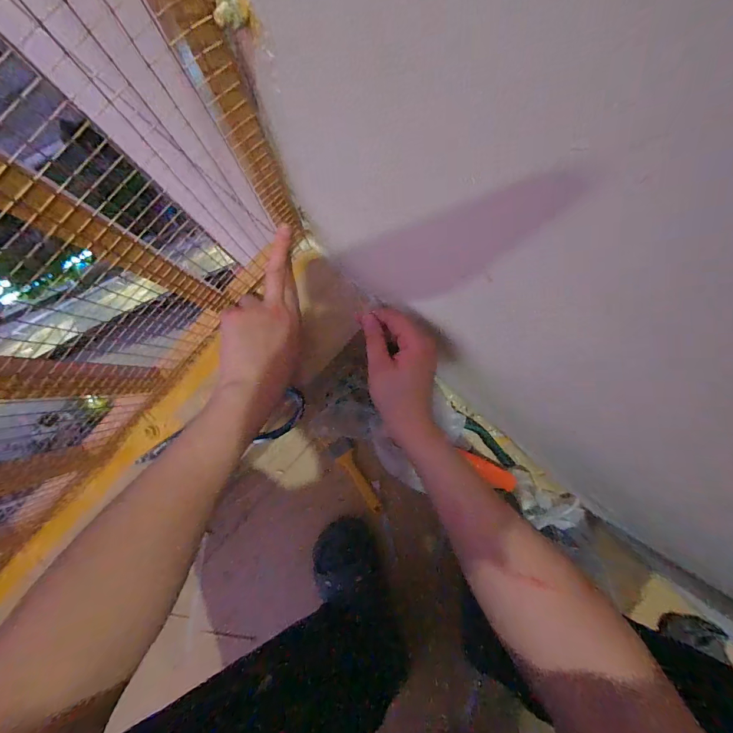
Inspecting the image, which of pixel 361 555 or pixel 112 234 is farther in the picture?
pixel 361 555

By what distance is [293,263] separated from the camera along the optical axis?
46.7 cm

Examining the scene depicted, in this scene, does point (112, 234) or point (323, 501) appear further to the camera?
point (323, 501)

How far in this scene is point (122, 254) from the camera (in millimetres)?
250

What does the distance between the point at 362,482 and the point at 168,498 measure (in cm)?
38.5

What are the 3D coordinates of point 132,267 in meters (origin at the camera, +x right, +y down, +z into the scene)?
(-0.169, -0.071, 0.266)

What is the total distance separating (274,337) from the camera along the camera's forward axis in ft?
1.241

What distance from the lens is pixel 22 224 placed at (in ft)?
0.608

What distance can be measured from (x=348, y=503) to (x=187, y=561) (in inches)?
14.81

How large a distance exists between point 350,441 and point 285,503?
16.6 cm

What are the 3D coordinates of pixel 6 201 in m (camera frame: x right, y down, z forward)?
(-0.168, -0.077, 0.173)

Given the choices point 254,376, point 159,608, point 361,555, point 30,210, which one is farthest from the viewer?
point 361,555

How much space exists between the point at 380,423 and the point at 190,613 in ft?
1.447

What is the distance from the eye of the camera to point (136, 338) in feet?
1.111

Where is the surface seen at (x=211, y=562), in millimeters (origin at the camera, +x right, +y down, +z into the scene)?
(-263, 334, 629)

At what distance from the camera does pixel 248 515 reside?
647 mm

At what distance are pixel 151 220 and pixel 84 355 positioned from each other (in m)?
0.127

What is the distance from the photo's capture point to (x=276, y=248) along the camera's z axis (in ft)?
1.281

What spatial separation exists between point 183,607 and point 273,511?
198 millimetres

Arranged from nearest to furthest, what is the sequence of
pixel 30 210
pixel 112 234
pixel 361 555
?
pixel 30 210 → pixel 112 234 → pixel 361 555

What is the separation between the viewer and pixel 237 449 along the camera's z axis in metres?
0.331

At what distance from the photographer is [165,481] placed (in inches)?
11.46

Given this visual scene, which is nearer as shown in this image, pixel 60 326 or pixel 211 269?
pixel 60 326
